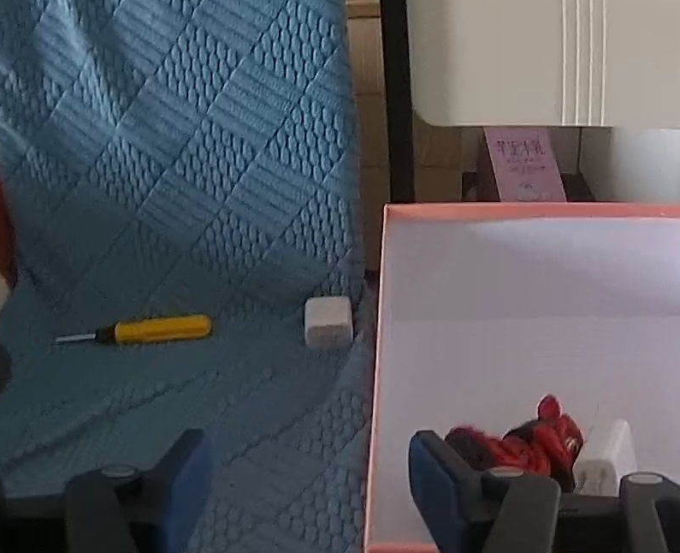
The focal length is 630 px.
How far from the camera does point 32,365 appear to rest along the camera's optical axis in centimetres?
56.7

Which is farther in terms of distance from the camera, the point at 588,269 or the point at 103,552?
the point at 588,269

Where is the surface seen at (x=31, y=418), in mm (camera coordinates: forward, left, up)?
(505, 274, -126)

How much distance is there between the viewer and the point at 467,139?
1.41 metres

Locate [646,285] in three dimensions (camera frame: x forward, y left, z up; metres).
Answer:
(0.550, -0.290, -0.007)

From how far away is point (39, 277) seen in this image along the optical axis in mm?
603

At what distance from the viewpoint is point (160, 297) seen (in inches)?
24.16

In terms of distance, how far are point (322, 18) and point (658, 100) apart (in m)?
0.30

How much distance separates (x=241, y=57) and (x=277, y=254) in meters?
0.18

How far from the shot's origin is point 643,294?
0.55 meters

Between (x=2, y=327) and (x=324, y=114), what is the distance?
379mm

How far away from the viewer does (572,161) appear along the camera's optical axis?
1513 mm

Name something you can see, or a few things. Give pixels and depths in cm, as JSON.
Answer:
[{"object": "white plug", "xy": [607, 453], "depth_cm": 36.6}, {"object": "white block", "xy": [326, 320], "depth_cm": 56.6}, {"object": "yellow screwdriver", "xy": [150, 330], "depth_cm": 59.3}, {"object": "red toy", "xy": [521, 441], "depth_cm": 38.1}, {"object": "blue mat", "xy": [162, 106], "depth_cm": 53.4}]

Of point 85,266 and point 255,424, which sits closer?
point 255,424

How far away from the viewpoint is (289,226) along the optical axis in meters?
0.57

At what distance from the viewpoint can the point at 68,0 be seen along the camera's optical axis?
48.4 centimetres

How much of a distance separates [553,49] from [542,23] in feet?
0.08

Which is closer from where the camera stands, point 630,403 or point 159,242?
point 630,403
